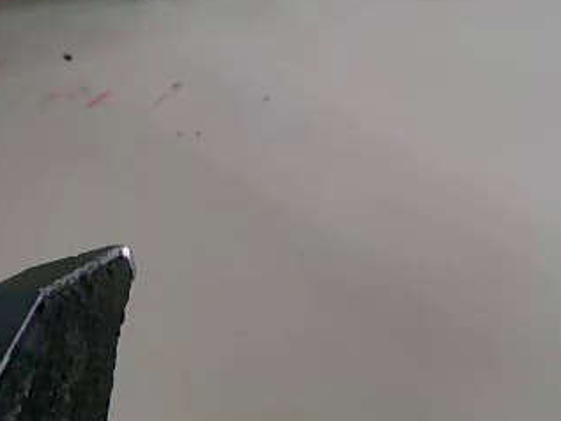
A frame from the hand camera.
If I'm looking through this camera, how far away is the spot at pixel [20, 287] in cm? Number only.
7.8

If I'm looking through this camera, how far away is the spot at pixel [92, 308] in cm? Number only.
8.9

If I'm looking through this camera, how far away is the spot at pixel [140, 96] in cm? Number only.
27.9

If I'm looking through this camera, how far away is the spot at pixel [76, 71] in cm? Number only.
29.2

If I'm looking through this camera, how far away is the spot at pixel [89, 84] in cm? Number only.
28.6

